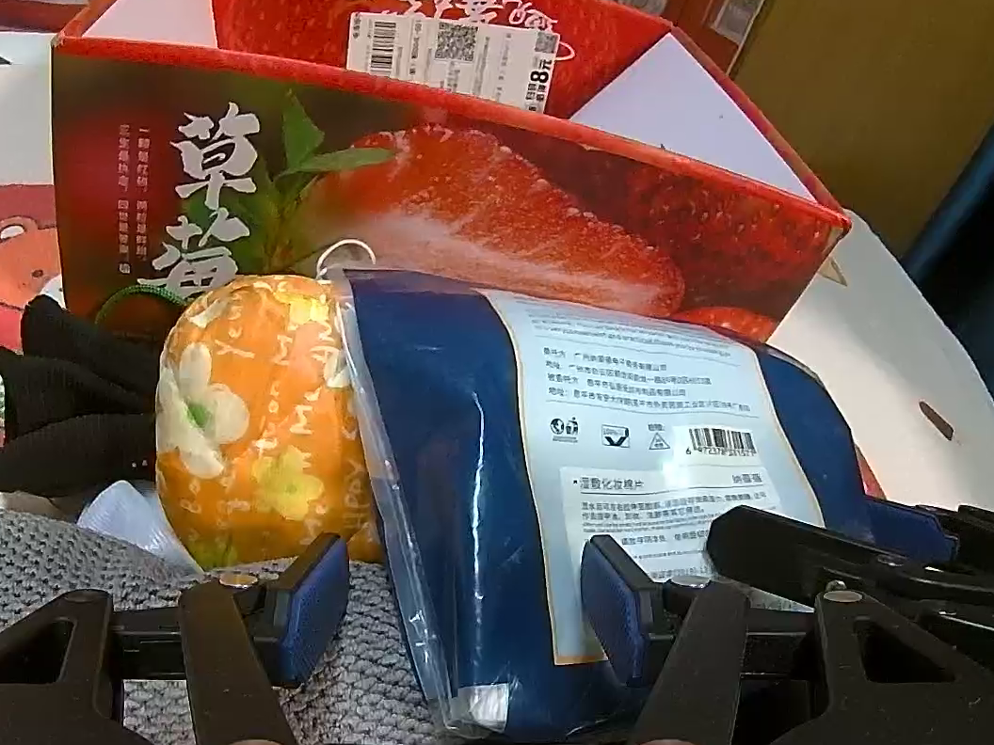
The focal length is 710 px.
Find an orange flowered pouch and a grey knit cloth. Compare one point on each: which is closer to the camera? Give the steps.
Orange flowered pouch: at (257, 430), depth ≈ 16.4 cm
Grey knit cloth: at (361, 693), depth ≈ 13.5 cm
Comparison: 13.5 < 16.4
Closer to the camera: grey knit cloth
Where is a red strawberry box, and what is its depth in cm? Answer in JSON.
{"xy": [220, 146], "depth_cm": 20.7}
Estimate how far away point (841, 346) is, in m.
0.43
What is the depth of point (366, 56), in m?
0.40
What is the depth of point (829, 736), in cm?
5.8
